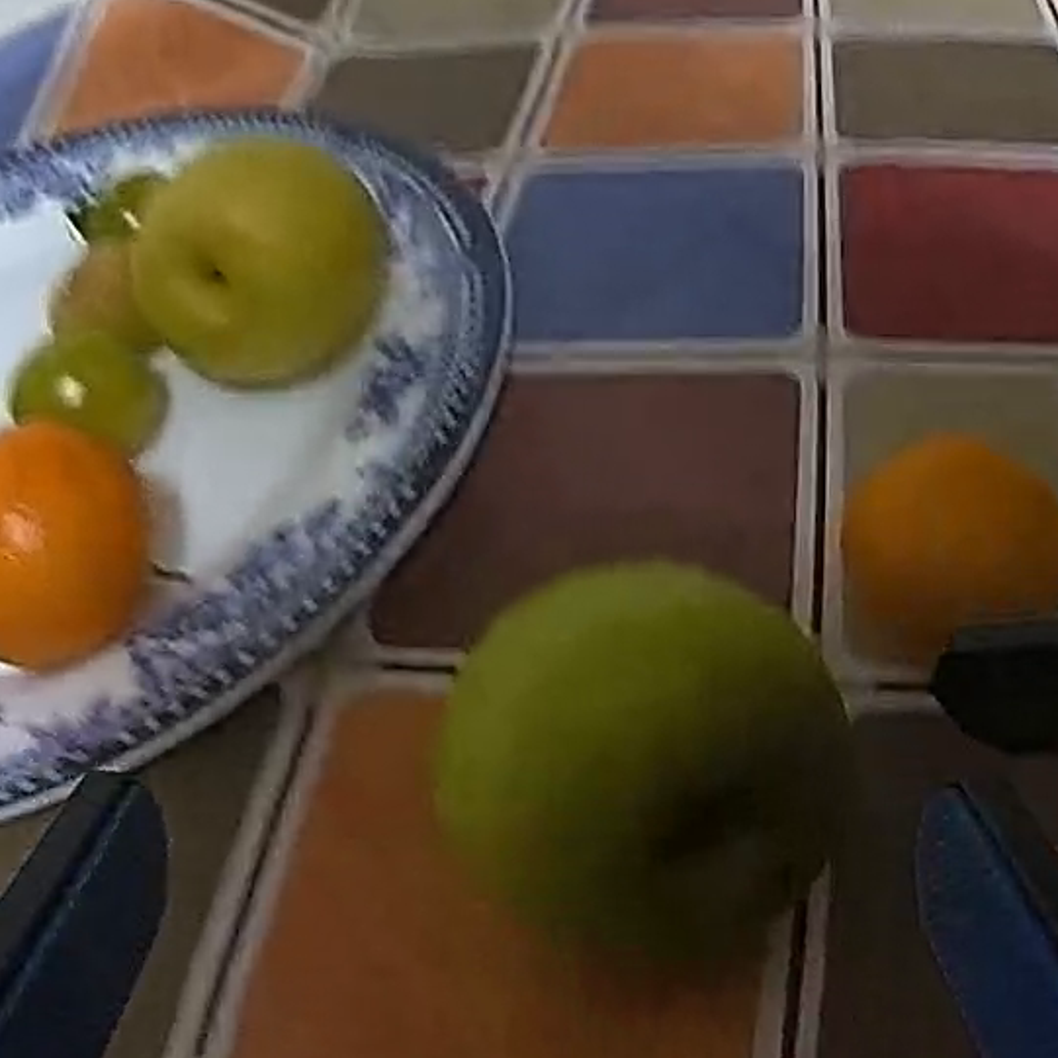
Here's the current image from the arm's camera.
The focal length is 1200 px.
Estimate how far the blue-patterned plate @ (358, 517) lies from the loose apple @ (646, 755) in the physical scene. No need to be exact. Reply in plain English. Somewhere around 8 cm.
To pick up the loose apple, how wide is it across? No need to be exact. Reply in plain English. That'd be about 5 cm.
Which one is farther, camera-wise: the blue-patterned plate or the loose apple? Reply in plain English. The farther one is the blue-patterned plate.
